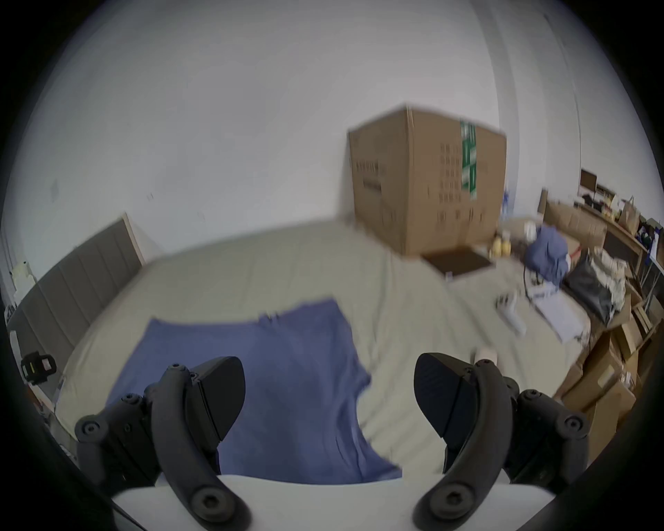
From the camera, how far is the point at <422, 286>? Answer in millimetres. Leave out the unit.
526
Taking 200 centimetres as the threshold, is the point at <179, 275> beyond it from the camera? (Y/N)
N
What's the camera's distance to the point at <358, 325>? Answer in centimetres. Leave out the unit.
43.4
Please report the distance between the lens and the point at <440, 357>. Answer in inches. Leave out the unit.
3.2
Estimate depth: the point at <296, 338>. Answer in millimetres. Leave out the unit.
407
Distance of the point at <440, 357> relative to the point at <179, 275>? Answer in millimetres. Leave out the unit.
993
